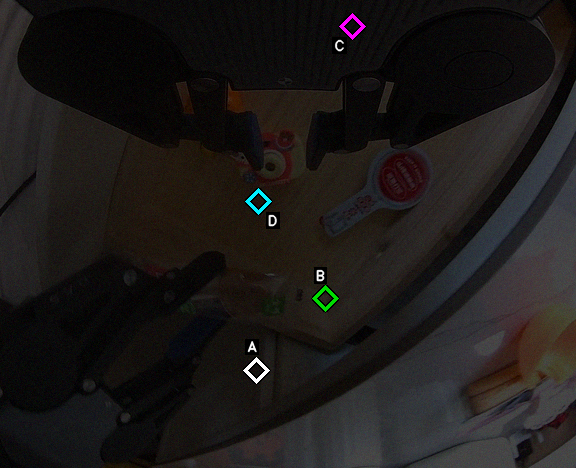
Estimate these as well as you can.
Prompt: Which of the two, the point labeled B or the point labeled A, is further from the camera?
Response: the point labeled B

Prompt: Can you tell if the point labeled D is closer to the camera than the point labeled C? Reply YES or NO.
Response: NO

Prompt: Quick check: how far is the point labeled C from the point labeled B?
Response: about 0.26 meters

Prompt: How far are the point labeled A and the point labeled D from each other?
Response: about 0.16 meters

